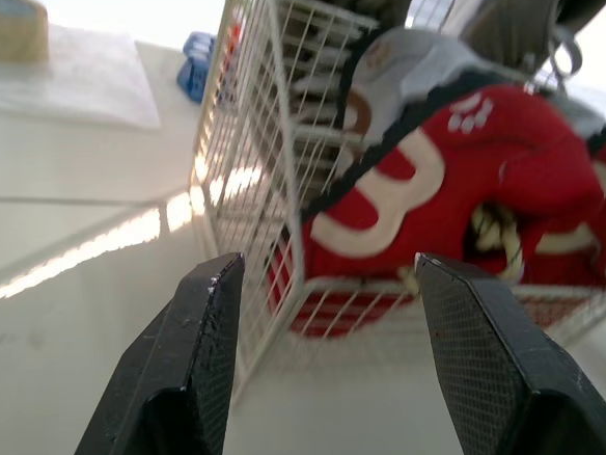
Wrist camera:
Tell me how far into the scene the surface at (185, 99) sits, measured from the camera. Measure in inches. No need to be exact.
19 inches
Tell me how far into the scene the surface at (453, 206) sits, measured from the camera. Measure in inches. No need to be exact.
6 inches
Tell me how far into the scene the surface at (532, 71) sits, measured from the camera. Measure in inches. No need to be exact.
11 inches
